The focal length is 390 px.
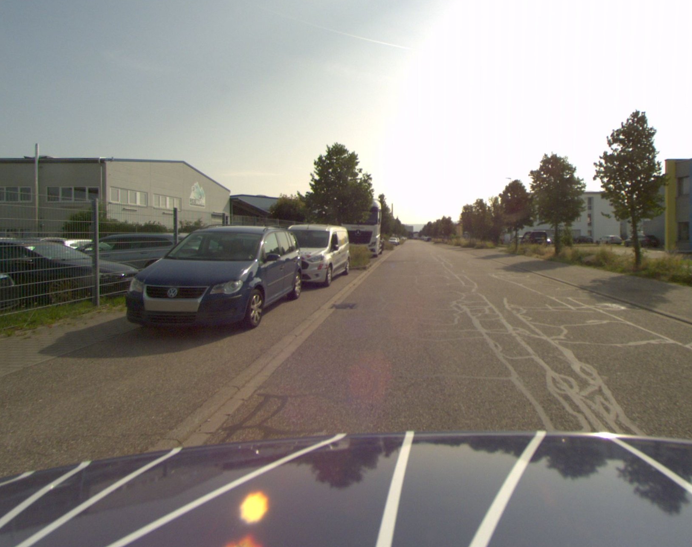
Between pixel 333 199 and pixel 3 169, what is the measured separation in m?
29.9

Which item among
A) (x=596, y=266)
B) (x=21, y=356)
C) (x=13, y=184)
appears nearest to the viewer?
(x=21, y=356)

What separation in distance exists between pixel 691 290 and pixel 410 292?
7.80 meters

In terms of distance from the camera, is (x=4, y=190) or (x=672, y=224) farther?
(x=4, y=190)

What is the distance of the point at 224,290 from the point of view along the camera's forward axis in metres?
6.03

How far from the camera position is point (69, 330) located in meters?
7.31

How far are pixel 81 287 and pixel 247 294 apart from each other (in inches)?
159

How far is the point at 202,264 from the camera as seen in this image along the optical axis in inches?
317

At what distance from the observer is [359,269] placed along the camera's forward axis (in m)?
16.3

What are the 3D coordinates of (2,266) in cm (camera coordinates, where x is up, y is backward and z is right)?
(15, -658, -483)

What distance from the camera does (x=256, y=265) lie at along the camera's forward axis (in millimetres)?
6840

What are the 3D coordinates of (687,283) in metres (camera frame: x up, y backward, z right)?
(-0.34, -9.55, 9.67)

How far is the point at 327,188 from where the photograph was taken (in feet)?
58.0

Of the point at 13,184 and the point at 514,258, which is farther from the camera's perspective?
the point at 13,184

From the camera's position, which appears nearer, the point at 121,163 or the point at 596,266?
the point at 596,266

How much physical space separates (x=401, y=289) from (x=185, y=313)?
6.84 metres

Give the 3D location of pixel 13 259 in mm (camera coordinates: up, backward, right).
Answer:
(263, -6725, -4807)

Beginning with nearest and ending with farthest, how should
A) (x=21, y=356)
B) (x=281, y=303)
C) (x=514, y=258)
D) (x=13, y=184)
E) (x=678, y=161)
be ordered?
(x=21, y=356) → (x=281, y=303) → (x=514, y=258) → (x=678, y=161) → (x=13, y=184)

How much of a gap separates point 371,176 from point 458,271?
5.78 metres

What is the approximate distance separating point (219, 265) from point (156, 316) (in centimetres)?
246

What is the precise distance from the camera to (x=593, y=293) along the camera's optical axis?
991 centimetres

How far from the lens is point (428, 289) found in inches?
452

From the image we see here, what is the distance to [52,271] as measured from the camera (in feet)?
24.2
